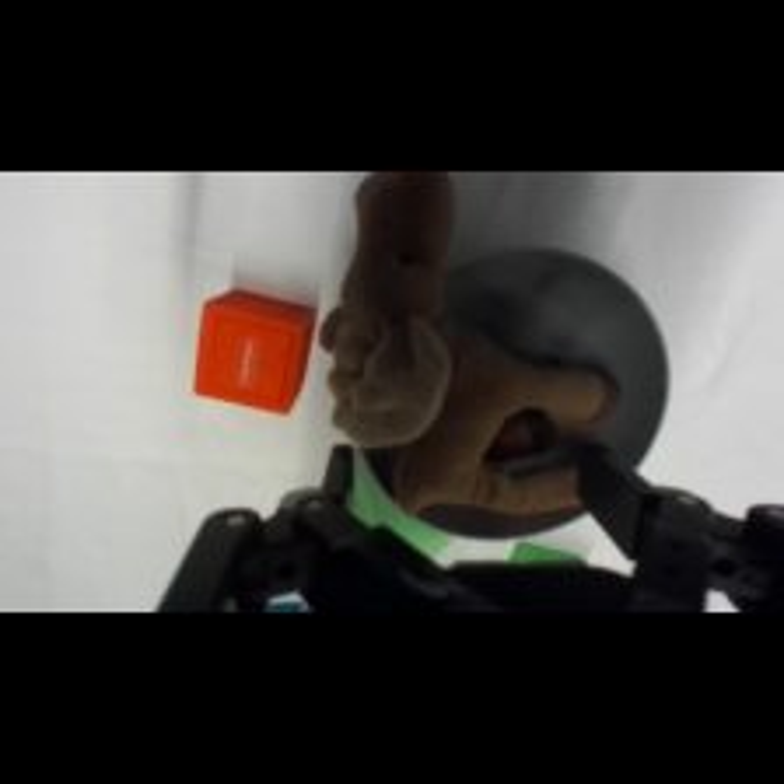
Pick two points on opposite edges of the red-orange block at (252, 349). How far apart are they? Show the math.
Physical size: about 5.8 cm
Edge pixels: (199, 337), (305, 362)
Apparent size = sqrt((305 - 199)^2 + (362 - 337)^2) = 109 px
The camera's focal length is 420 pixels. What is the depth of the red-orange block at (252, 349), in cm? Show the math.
Depth = focal length * physical size / apparent size = 420 * 5.8 / 109 = 22.3 cm
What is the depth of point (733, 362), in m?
0.291
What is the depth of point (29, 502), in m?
0.323
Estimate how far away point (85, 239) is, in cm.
25.8
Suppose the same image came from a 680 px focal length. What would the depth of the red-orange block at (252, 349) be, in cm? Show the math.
Depth = focal length * physical size / apparent size = 680 * 5.8 / 109 = 36.2 cm
